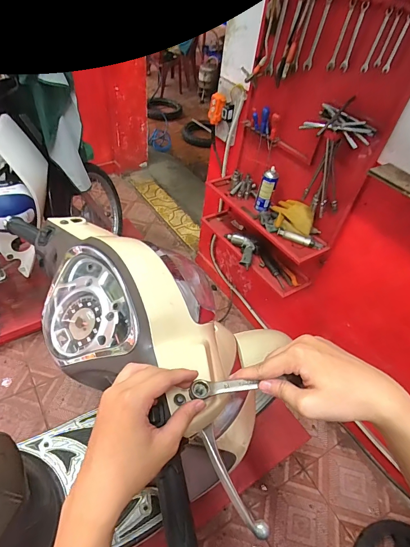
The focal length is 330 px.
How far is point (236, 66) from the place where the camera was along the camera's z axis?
1.376m

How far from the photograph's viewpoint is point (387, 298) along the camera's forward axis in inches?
47.03

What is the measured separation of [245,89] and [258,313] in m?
1.028

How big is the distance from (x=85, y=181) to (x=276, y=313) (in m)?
1.060

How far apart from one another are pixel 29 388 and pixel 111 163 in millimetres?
1819

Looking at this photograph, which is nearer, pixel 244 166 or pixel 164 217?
pixel 244 166

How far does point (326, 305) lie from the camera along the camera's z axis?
1.391 m

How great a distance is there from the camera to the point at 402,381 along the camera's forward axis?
4.031 feet

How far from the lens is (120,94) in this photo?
235.6 centimetres

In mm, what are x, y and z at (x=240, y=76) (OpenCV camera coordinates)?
(132, -730, 1306)

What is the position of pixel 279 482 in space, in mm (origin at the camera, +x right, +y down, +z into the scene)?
(308, 872, 1321)

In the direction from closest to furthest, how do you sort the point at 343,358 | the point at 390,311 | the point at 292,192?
the point at 343,358 → the point at 390,311 → the point at 292,192

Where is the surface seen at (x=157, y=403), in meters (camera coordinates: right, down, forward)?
(-0.051, 0.141, 0.343)

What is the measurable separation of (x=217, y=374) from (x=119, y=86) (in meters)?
2.433

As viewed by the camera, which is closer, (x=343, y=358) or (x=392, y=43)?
(x=343, y=358)

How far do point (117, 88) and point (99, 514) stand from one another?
2580 millimetres

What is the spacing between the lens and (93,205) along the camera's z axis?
1.703 metres

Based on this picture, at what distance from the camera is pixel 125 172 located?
2.731m

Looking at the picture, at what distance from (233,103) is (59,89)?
66.2 cm

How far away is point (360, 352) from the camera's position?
52.63 inches

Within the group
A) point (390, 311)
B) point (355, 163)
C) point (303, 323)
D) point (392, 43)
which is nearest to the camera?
point (392, 43)

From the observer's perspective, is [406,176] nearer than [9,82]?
Yes

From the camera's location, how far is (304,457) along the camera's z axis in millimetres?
1394
